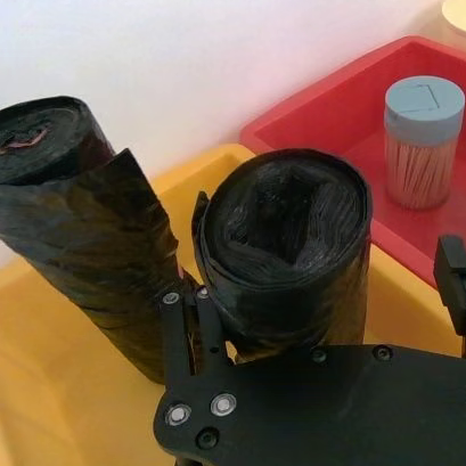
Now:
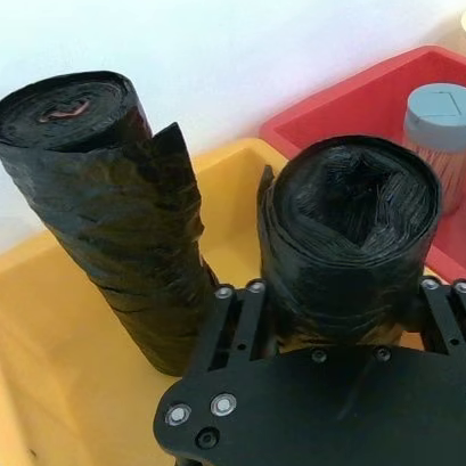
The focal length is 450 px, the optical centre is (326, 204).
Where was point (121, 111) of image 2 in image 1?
[76, 138]
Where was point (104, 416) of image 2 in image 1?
[99, 428]
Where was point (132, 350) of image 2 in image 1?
[125, 361]
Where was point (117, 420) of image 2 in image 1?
[112, 431]
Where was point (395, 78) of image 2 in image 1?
[377, 71]
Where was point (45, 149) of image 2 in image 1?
out of view
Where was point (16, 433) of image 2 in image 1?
[4, 455]
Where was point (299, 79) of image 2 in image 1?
[277, 80]
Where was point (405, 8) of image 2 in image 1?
[383, 0]
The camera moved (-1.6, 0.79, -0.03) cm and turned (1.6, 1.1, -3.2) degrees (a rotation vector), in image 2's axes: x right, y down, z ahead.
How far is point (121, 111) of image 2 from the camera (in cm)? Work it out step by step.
Match in image 1: (76, 138)
Lens distortion: small
Without the rotation = (76, 138) rotated by (-1.6, -1.1, 3.2) degrees = (69, 136)
Disparity in x = 69 - 121 = -52 px
Pixels from centre = 69 - 326 = -257 px
Depth = (focal length × move right - pixels from centre × move ahead) / disparity = (450 × (-1.6) - (-257) × (-0.03)) / (-52) = (-720 - 7.71) / (-52) = -727.71 / (-52) = 14.0 cm
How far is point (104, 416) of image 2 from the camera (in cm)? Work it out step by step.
Match in image 1: (99, 428)
Lens distortion: small
Without the rotation = (99, 428) rotated by (-1.6, -1.1, 3.2) degrees = (72, 433)
Disparity in x = 72 - 104 = -32 px
Pixels from centre = 72 - 326 = -254 px
Depth = (focal length × move right - pixels from centre × move ahead) / disparity = (450 × (-1.6) - (-254) × (-0.03)) / (-32) = (-720 - 7.62) / (-32) = -727.62 / (-32) = 22.7 cm
